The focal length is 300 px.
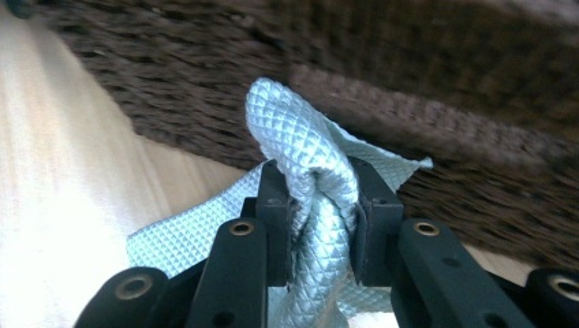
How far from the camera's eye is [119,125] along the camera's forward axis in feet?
0.591

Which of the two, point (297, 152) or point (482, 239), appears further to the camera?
point (482, 239)

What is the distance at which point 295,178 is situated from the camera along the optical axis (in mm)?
78

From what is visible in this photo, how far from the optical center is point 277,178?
8.7 cm

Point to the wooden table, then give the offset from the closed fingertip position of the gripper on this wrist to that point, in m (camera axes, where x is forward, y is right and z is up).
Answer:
(62,205), offset (0.047, -0.132, -0.016)

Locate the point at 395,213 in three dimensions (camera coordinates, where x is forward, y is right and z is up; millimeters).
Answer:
(74, 26, -12)

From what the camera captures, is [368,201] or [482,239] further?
[482,239]

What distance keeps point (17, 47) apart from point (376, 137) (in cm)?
25.5

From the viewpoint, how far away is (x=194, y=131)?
14.7 centimetres

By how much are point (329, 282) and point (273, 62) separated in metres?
0.064

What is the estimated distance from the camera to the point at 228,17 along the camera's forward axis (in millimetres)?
78

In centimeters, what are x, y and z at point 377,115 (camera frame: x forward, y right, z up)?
(9.1, 2.7, 1.5)

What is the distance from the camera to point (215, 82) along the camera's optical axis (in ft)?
0.349

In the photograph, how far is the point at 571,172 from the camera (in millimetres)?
84

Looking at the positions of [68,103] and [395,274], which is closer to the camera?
[395,274]

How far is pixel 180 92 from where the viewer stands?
120 millimetres

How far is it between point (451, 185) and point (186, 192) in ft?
0.421

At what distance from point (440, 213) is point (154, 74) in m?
0.134
